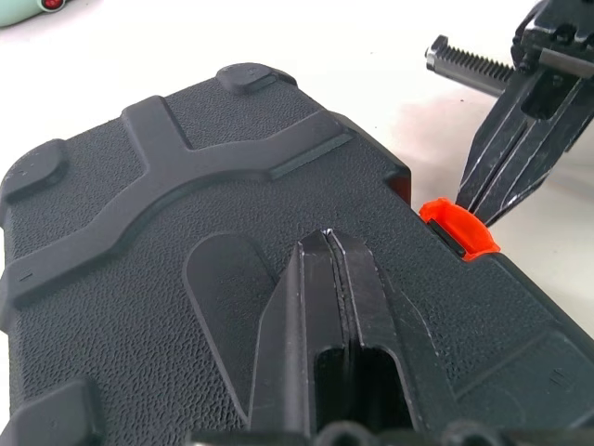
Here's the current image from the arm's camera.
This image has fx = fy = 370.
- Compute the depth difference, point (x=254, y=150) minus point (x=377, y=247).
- ~2.3 centimeters
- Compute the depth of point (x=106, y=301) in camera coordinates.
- ~10.5 centimeters
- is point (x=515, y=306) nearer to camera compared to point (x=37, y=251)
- Yep
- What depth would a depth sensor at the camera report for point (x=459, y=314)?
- ~9.5 centimeters
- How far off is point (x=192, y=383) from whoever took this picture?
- ~8.8 centimeters
